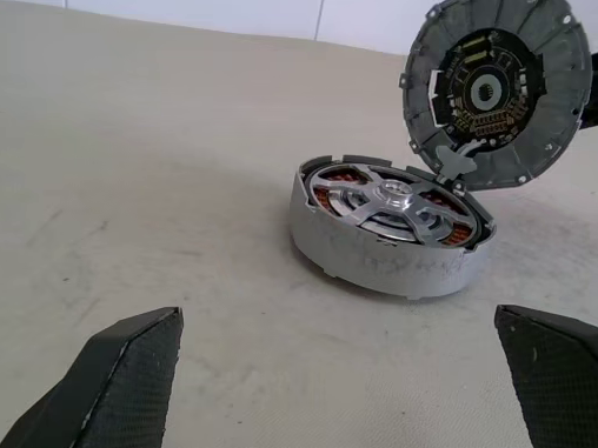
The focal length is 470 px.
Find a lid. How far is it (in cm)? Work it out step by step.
Location: (496, 80)
Edges: (404, 92), (589, 92)
Size in the image = 589 - 404 = 185 px
Physical size ≈ 7.9 cm
Depth = focal length × physical size / size in the image = 470 × 7.9 / 185 = 20.1 cm
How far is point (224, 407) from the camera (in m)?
0.142
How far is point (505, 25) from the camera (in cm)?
19.1
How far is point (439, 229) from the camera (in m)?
0.206
